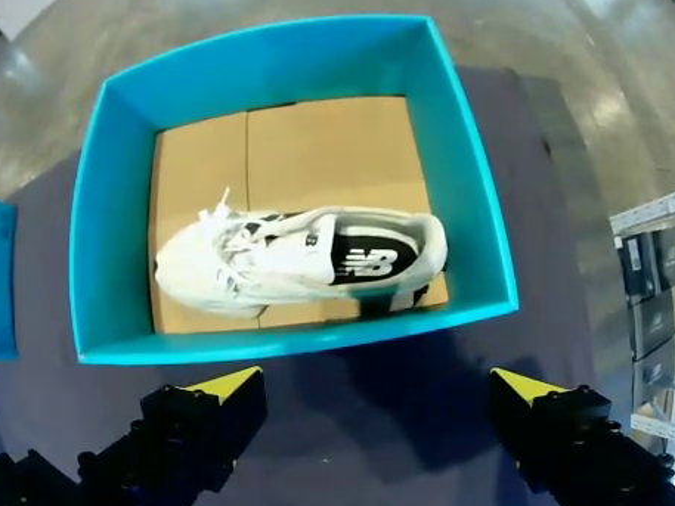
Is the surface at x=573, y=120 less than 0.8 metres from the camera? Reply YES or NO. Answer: YES
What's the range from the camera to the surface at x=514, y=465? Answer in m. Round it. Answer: roughly 0.29 metres
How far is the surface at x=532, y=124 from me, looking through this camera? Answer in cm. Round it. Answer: roughly 37 centimetres
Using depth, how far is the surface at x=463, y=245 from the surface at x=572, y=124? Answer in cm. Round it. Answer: roughly 36 centimetres
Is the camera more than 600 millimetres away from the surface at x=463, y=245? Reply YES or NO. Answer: NO
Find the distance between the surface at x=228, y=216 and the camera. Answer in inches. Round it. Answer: roughly 10 inches
